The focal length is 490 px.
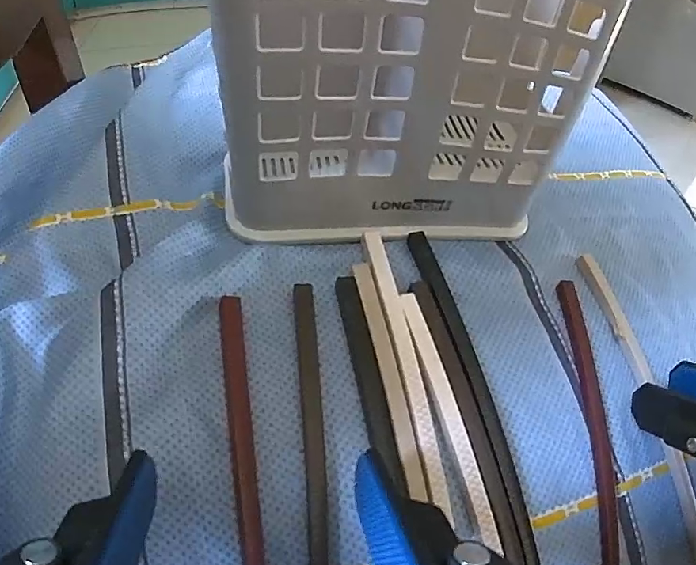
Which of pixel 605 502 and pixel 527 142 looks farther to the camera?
pixel 527 142

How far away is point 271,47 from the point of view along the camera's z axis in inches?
5.06

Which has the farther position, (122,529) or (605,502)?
(605,502)

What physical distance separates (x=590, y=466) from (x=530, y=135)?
0.398 feet

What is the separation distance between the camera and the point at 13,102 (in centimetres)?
88.4

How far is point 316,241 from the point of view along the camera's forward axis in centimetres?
19.1

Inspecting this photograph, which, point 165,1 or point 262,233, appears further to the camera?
point 165,1

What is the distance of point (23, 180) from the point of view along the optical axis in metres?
0.171

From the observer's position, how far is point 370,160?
0.557ft

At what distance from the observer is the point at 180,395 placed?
14.1 cm

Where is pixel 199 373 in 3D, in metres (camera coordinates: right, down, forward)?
(-0.047, 0.029, 0.147)

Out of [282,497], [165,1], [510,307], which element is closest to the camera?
[282,497]

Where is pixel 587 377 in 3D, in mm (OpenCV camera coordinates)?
(96, 34, 173)

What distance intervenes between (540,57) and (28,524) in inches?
8.51

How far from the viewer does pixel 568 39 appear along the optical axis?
0.136 meters

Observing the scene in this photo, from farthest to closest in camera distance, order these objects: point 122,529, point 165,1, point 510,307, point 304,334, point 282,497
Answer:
point 165,1 → point 510,307 → point 304,334 → point 282,497 → point 122,529

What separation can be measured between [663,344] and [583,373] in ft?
0.187

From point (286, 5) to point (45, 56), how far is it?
0.196m

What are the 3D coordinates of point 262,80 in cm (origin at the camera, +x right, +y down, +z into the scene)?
(-2.3, -6.2, 13.7)

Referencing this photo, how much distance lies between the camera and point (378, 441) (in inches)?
5.71

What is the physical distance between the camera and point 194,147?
212 mm

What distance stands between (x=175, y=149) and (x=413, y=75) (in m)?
0.119
